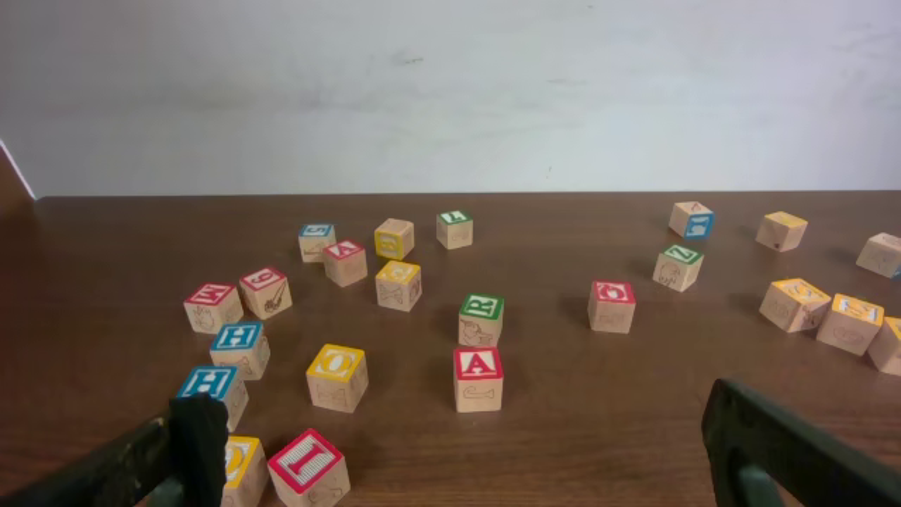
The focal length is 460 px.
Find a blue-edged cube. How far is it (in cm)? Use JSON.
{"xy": [240, 349], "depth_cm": 31.2}
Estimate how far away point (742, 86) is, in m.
0.560
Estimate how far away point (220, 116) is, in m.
0.571
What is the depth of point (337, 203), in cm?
59.6
